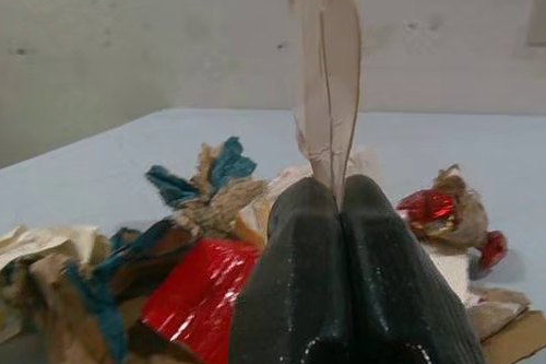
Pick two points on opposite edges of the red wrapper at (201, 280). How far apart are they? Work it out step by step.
Actual span ≈ 6.0 cm
Opposite edges: (183, 344), (213, 239)
Apparent span = sqrt((213 - 183)^2 + (344 - 239)^2) = 109 px
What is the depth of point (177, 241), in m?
0.24
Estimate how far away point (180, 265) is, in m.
0.24
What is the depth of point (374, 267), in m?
0.07
